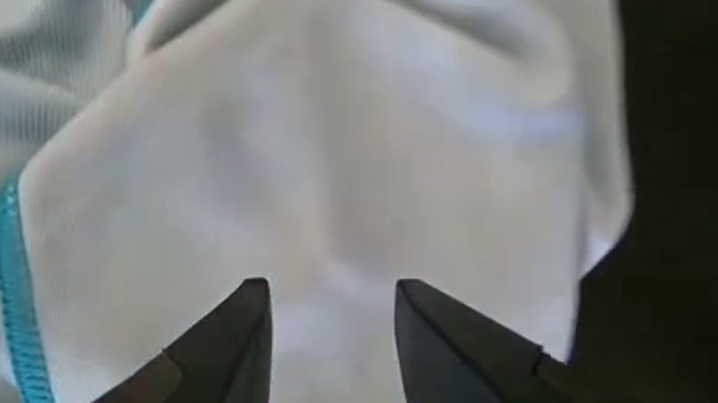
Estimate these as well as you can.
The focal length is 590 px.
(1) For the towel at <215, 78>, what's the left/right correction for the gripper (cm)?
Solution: 2.6 cm to the left
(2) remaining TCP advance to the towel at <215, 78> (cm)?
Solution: approximately 3.9 cm
